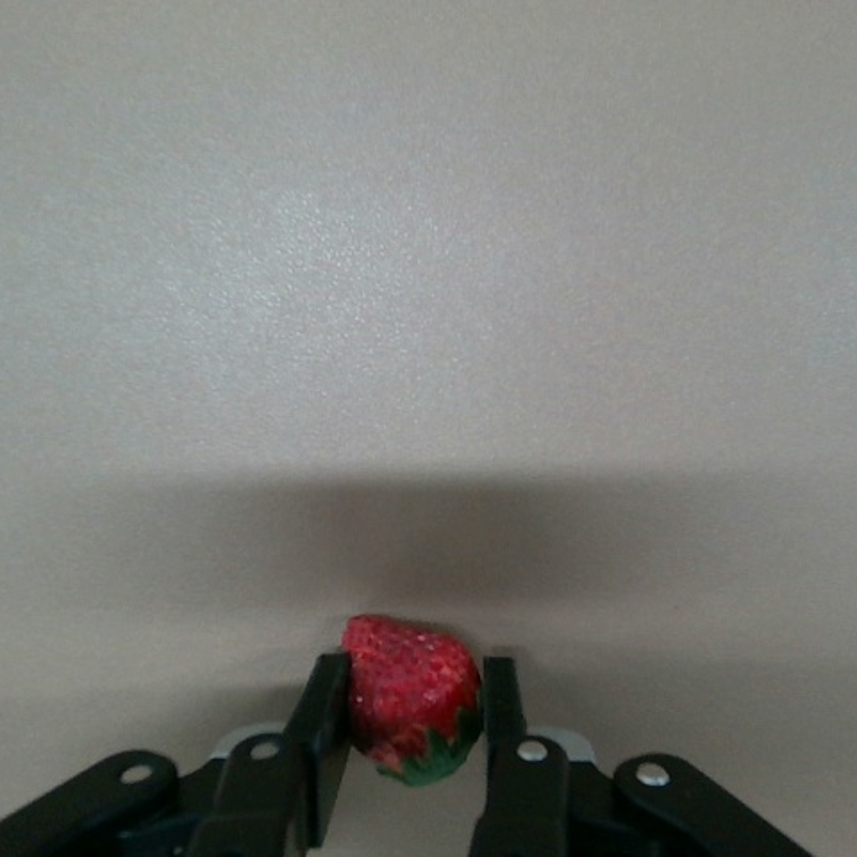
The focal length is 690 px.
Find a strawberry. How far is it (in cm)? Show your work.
Location: (413, 686)
Endpoints: (411, 625), (411, 784)
Size in pixels = 784 - 625 = 159 px
Real size ~ 3.2 cm
Distance = focal length * real size / size in pixels = 690 * 3.2 / 159 = 13.9 cm
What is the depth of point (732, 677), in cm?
17.0
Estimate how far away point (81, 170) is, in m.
0.15
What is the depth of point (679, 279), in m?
0.17
